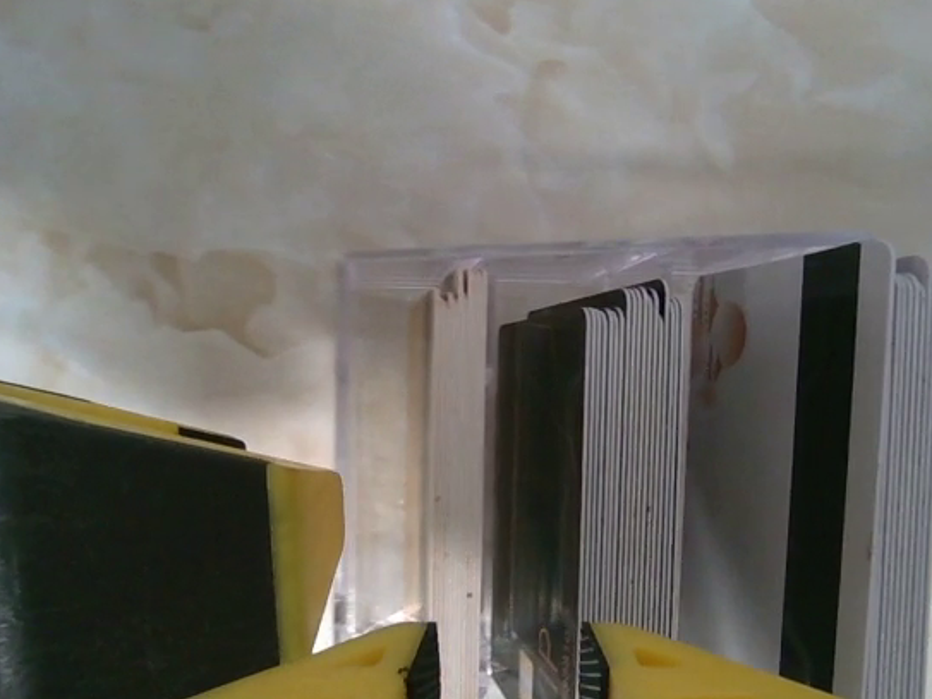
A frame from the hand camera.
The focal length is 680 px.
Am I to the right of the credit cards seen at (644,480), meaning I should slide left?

no

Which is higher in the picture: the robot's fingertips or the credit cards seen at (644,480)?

the credit cards seen at (644,480)

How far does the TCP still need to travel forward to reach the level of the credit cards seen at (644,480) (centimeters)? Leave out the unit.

2.6

